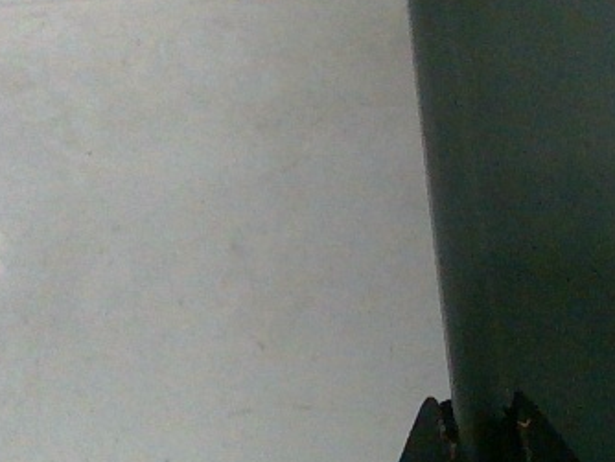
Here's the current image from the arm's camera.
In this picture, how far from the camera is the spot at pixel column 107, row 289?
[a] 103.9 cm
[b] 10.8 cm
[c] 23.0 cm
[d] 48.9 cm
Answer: c
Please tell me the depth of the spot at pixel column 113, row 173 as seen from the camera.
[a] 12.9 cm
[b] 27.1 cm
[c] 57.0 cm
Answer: b
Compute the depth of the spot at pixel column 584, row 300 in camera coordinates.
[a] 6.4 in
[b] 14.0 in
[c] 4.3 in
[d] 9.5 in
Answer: c
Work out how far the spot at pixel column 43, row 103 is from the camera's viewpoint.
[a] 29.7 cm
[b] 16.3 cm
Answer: a
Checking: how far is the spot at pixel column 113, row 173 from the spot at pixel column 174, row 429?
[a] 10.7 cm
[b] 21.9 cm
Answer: a
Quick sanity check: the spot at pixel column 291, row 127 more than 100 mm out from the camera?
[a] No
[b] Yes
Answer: b
